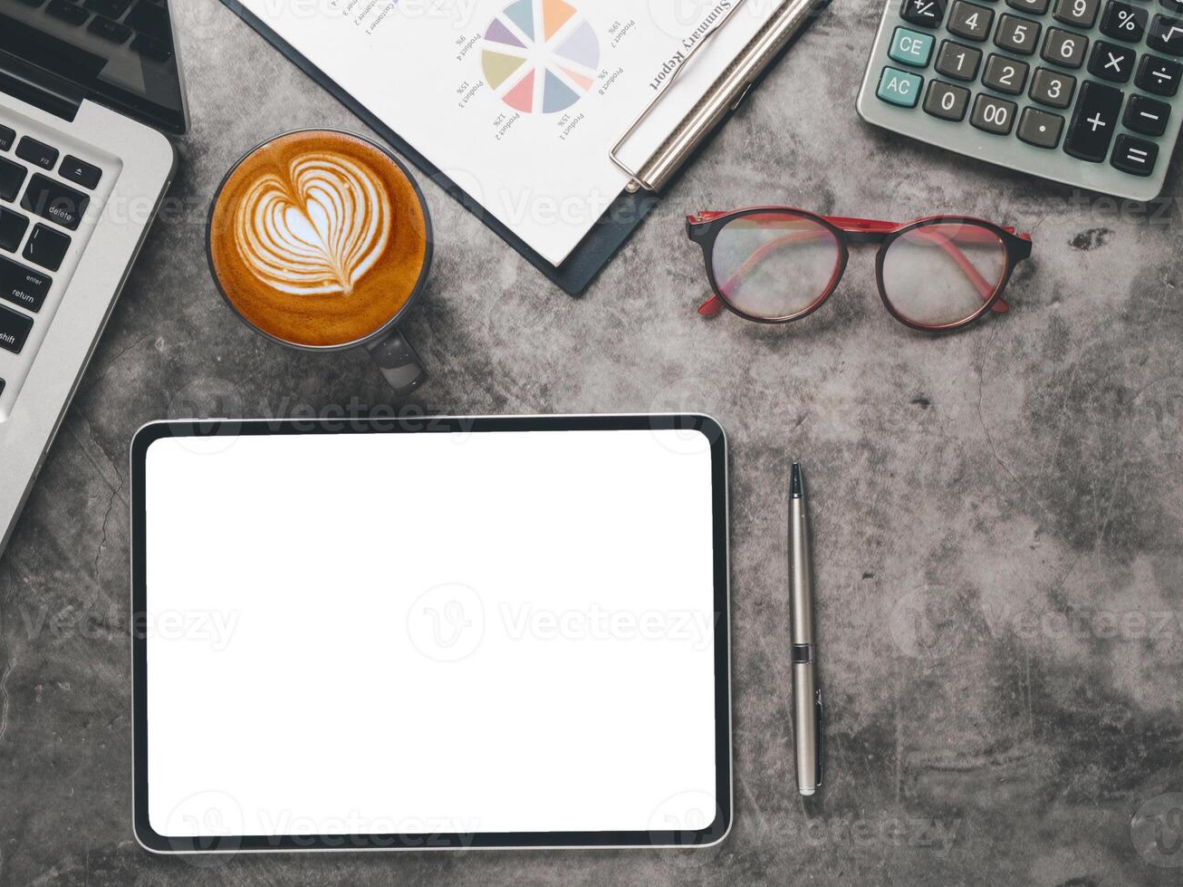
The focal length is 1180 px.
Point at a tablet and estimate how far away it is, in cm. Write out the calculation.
Pixel: (431, 631)
Endpoints: (133, 641), (725, 631)
Span in the image = sqrt((725 - 133)**2 + (641 - 631)**2) = 592 px
Physical span ~ 24.5 cm
Distance = focal length * physical span / span in the image = 1180 * 24.5 / 592 = 48.8 cm
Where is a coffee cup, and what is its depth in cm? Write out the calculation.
Pixel: (324, 246)
Endpoints: (254, 149), (422, 382)
Span in the image = sqrt((422 - 254)**2 + (382 - 149)**2) = 287 px
Physical span ~ 11.1 cm
Distance = focal length * physical span / span in the image = 1180 * 11.1 / 287 = 45.6 cm
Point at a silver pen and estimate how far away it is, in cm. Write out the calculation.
Pixel: (805, 651)
Endpoints: (796, 462), (808, 794)
Span in the image = sqrt((808 - 796)**2 + (794 - 462)**2) = 332 px
Physical span ~ 13.9 cm
Distance = focal length * physical span / span in the image = 1180 * 13.9 / 332 = 49.4 cm
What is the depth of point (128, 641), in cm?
50.9
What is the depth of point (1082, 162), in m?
0.488
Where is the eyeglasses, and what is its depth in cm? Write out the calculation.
Pixel: (820, 251)
Endpoints: (703, 255), (1012, 270)
Span in the image = sqrt((1012 - 703)**2 + (270 - 255)**2) = 309 px
Physical span ~ 13.1 cm
Distance = focal length * physical span / span in the image = 1180 * 13.1 / 309 = 50.0 cm
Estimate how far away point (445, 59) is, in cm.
50.3
